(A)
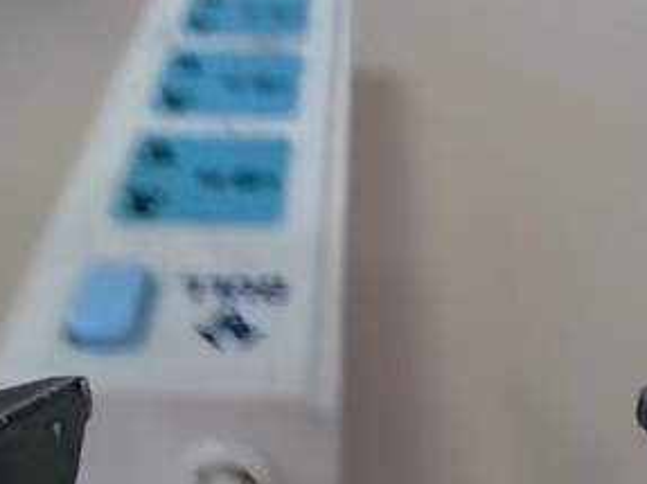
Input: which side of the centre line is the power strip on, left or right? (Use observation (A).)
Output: left
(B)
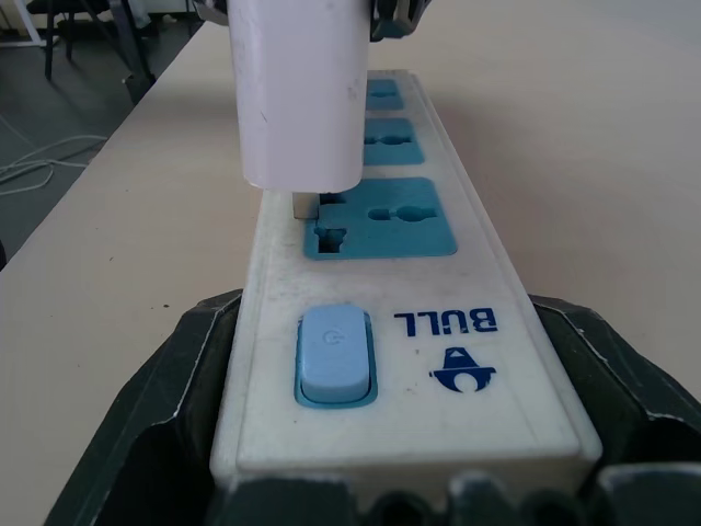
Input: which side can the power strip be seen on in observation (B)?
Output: right
